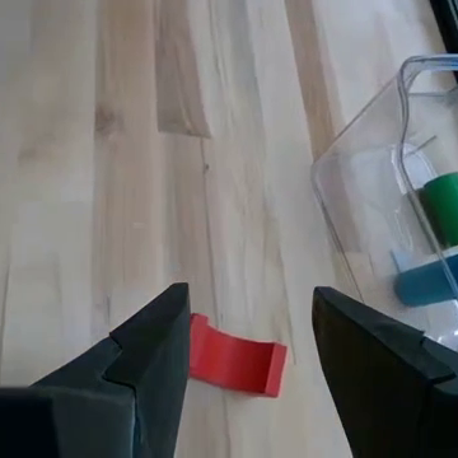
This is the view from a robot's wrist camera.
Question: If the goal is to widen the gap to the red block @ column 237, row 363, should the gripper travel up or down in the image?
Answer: Up.

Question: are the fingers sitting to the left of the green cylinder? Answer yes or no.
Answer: Yes.

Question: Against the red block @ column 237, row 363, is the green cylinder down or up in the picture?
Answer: Up.

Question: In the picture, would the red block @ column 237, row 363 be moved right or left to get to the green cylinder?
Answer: Right.

